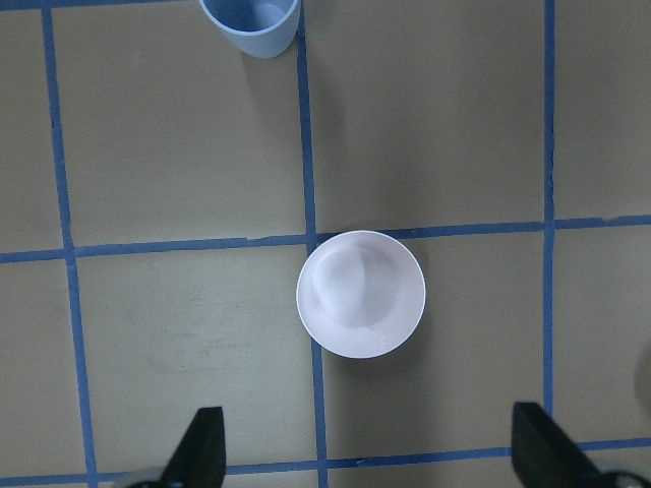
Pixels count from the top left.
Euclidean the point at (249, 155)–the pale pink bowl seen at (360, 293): 17.7cm
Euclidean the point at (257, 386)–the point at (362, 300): 14.2cm
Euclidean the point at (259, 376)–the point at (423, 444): 18.8cm
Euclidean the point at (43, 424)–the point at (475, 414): 45.2cm
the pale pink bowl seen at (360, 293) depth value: 48.3cm
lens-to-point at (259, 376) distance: 49.3cm
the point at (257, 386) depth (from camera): 49.5cm
